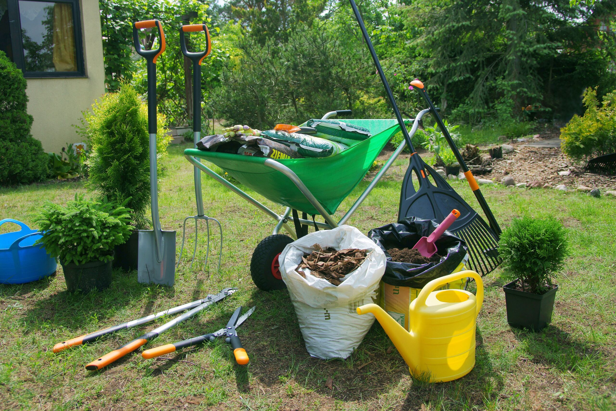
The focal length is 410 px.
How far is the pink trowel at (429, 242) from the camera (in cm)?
206.1
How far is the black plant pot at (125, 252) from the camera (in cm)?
280.3
